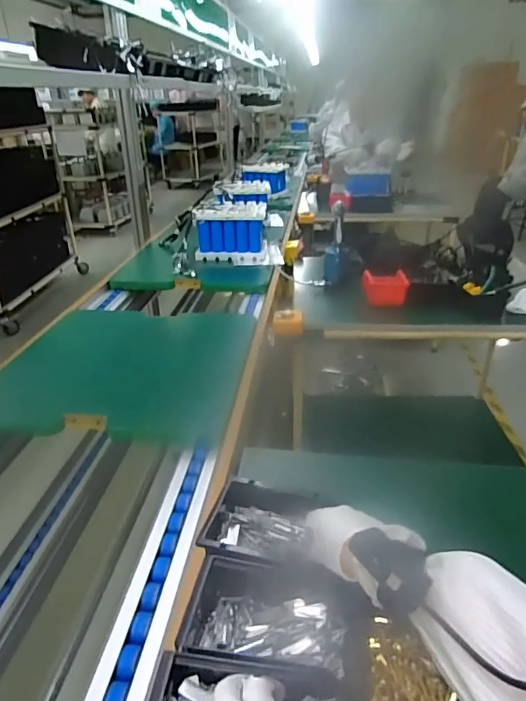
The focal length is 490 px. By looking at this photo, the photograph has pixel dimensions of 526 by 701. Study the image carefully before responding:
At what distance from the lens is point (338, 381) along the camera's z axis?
7.848 ft

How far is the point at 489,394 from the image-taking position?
81.64 inches

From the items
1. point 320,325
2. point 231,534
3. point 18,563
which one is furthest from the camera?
point 320,325

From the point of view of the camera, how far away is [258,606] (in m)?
0.55

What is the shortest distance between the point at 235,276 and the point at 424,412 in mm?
819

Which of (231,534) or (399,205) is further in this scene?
(399,205)

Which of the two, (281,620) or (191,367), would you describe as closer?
(281,620)

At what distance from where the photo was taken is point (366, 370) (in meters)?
2.35

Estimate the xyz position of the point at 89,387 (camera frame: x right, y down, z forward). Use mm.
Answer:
(-438, 93, 1235)

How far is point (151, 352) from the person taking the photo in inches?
53.47

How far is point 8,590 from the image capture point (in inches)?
38.87

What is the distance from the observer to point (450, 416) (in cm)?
171.4

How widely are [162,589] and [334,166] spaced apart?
2575mm

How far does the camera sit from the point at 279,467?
2.896 feet

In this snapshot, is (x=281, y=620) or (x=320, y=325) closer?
(x=281, y=620)

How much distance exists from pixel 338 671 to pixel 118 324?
1.01 m

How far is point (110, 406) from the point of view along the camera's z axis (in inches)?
50.69

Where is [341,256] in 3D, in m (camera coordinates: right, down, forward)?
(0.229, -0.273, 1.422)

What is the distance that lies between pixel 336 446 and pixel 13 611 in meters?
1.12

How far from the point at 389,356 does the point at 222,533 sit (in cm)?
223.9

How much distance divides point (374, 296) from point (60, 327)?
839 mm

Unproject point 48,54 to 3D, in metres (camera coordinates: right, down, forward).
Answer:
(-0.515, -0.711, 1.175)

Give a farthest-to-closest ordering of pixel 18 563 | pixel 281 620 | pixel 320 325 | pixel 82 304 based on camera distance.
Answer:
pixel 320 325, pixel 82 304, pixel 18 563, pixel 281 620
